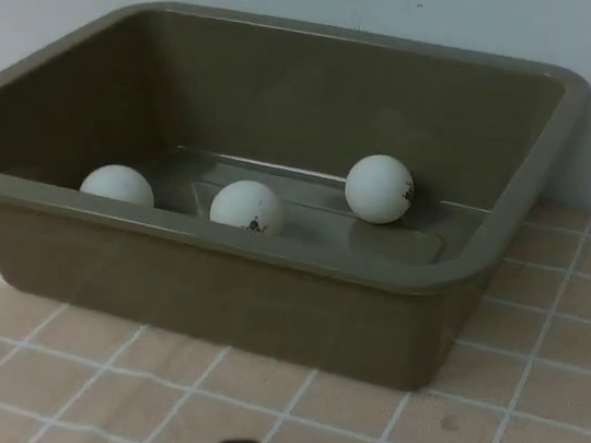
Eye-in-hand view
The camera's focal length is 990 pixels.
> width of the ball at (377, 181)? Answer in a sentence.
My estimate is 39 millimetres.
